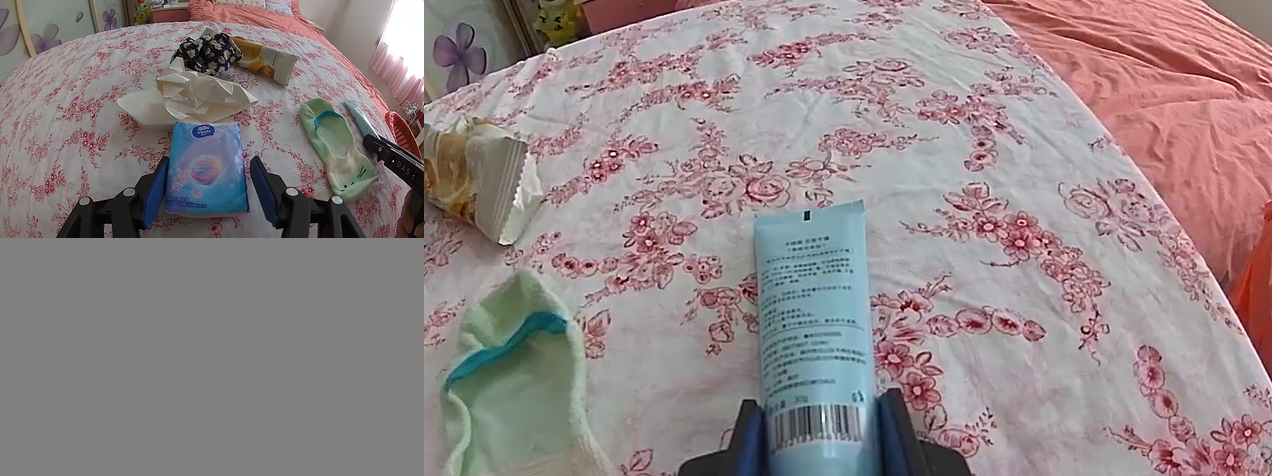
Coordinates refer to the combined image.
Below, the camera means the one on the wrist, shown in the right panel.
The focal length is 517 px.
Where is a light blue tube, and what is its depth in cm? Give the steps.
Position in the image: (817, 349)
Endpoints: (761, 389), (874, 382)
Size in pixels = √((874 − 761)² + (389 − 382)²) = 113 px
Actual size ≈ 2.7 cm
Distance from the camera = focal length × actual size ÷ size in pixels = 517 × 2.7 ÷ 113 = 12.4 cm
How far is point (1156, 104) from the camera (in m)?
0.632
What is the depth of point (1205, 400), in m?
0.115
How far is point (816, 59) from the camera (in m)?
0.258
